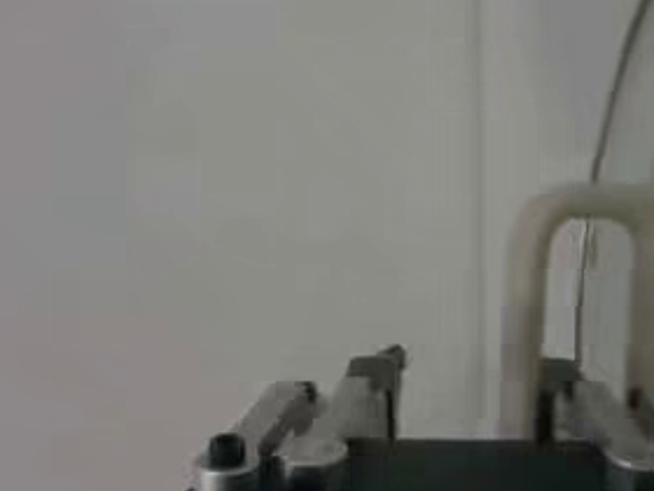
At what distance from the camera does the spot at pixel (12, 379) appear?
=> 0.615 metres.
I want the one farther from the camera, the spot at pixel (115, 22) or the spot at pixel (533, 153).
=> The spot at pixel (115, 22).
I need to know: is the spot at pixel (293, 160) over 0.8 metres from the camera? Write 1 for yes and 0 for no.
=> 0
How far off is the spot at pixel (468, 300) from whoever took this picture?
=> 0.596 metres.
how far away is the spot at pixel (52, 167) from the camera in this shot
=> 0.599 metres.
